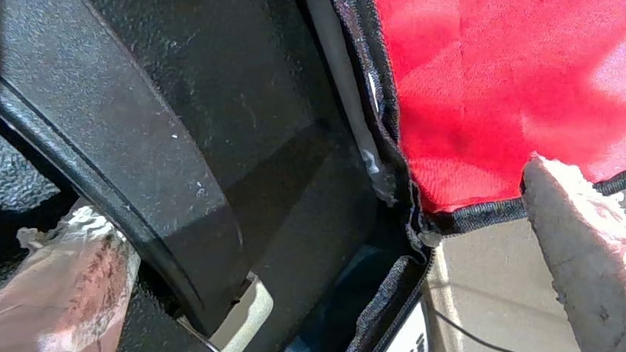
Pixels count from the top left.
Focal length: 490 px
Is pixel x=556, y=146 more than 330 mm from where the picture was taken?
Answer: no
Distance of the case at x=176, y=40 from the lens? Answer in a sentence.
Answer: I'd estimate 131 mm.
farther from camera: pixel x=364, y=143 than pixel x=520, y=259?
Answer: no
